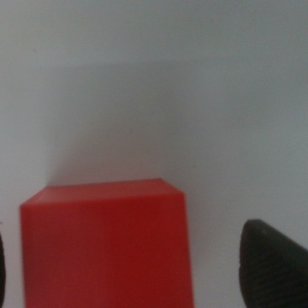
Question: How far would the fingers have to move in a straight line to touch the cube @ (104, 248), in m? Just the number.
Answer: 0.007

